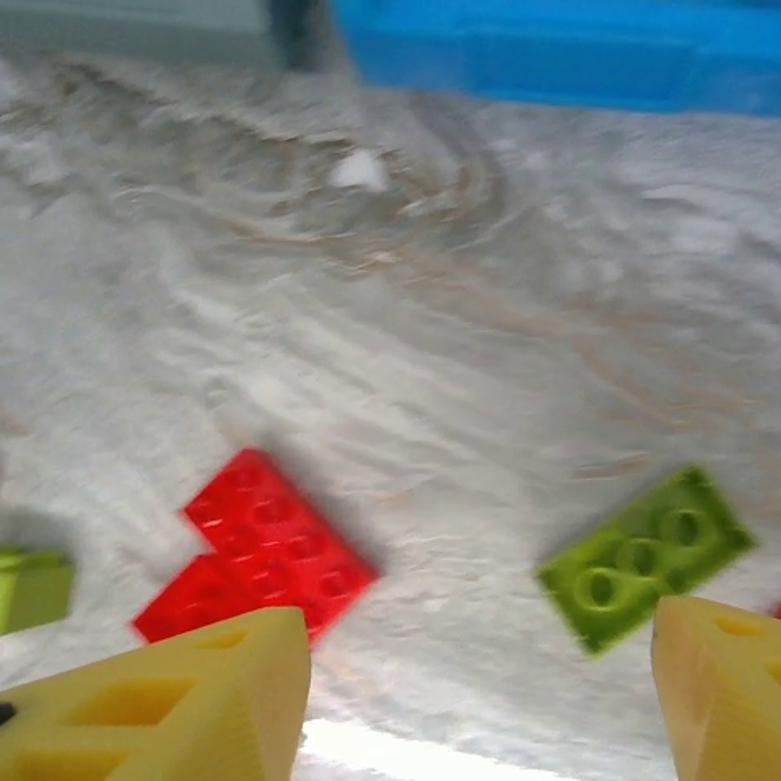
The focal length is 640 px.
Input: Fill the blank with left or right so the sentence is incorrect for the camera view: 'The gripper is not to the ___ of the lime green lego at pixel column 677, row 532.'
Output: Left.
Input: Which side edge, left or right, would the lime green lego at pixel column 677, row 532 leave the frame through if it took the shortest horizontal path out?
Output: Right.
